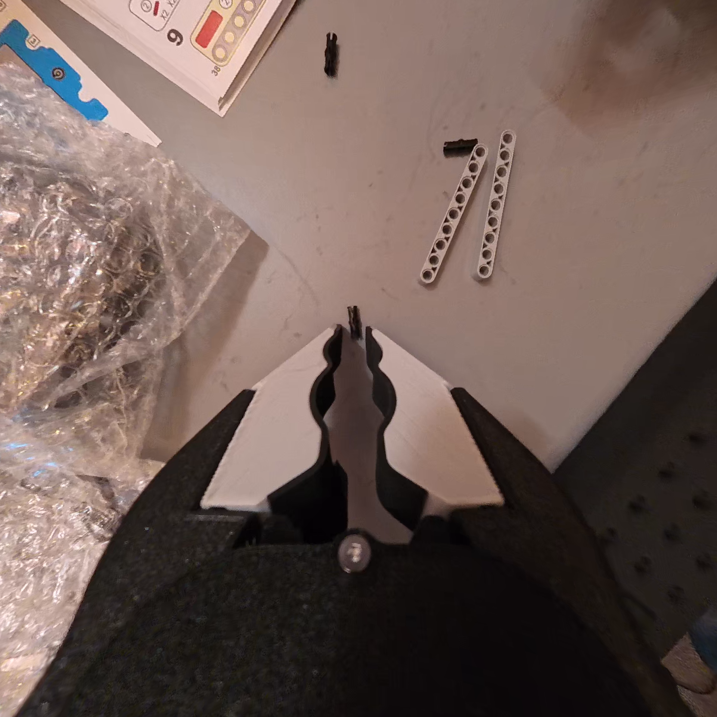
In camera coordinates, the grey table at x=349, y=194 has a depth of one hundred fifty-two millimetres.
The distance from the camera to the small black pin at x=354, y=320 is one hundred fifty-three millimetres.
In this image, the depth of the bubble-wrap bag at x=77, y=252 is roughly one hundred five millimetres.
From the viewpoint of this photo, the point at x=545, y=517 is sixty-one millimetres away.
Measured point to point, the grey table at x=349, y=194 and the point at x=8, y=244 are one hundred thirty-two millimetres apart.
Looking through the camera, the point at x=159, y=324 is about one hundred twenty-seven millimetres away.
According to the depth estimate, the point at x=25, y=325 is one hundred four millimetres from the camera.
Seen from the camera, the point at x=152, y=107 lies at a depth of one hundred forty-six millimetres.
